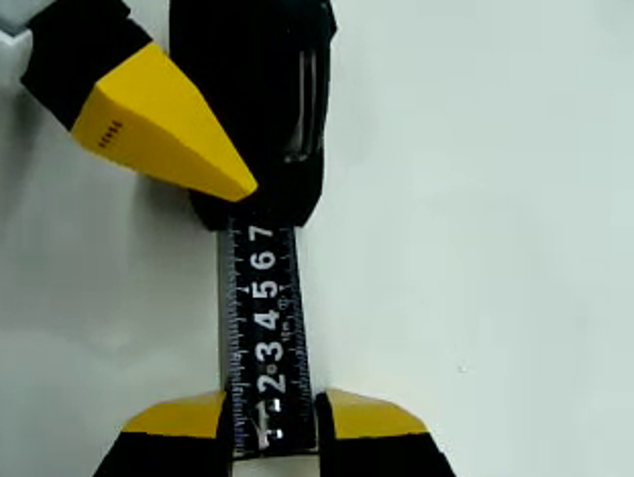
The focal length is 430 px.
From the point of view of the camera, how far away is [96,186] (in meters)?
0.156

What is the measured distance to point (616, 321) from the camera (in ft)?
0.494

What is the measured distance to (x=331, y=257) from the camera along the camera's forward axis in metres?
0.153

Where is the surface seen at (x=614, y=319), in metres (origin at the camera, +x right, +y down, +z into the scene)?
(0.127, 0.037, 0.151)

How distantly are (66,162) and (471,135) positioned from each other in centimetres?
17.8

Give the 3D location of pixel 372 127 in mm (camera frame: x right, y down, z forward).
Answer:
(24, -47, 179)

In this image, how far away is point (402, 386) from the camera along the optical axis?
5.36 inches

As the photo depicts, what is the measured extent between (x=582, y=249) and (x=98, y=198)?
0.202 m

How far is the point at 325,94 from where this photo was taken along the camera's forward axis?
110mm

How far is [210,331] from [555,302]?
0.130 meters

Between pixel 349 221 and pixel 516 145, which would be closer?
pixel 349 221

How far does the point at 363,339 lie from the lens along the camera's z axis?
0.142 metres

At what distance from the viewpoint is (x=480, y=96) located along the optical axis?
0.633 feet

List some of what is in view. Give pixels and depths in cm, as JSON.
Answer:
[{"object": "black tape measure", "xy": [255, 66], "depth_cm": 9.9}]

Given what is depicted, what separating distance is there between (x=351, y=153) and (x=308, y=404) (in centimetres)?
9.9

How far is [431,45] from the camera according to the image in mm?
206

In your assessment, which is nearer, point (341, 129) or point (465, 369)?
point (465, 369)
